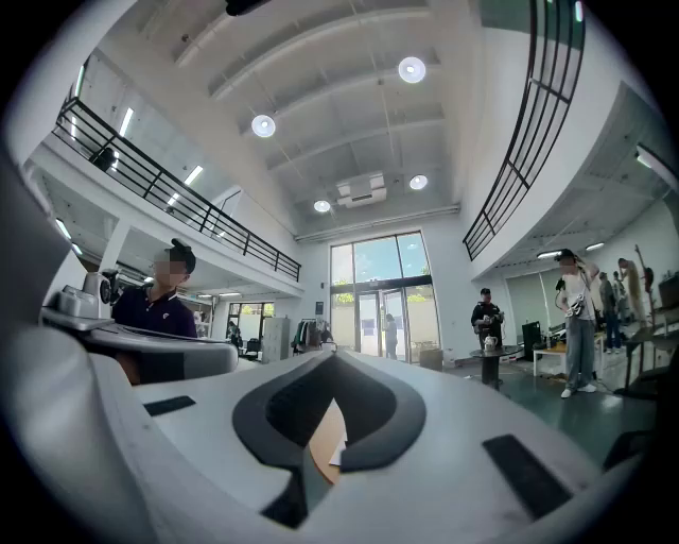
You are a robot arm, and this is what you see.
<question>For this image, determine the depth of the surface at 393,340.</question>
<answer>The surface at 393,340 sits 415 cm from the camera.</answer>
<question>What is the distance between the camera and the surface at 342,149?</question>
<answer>In camera coordinates, the surface at 342,149 has a depth of 361 cm.</answer>
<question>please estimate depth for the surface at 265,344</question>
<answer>The camera sees the surface at 265,344 at a depth of 473 cm.</answer>
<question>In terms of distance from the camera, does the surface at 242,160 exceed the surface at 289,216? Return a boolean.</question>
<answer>false</answer>
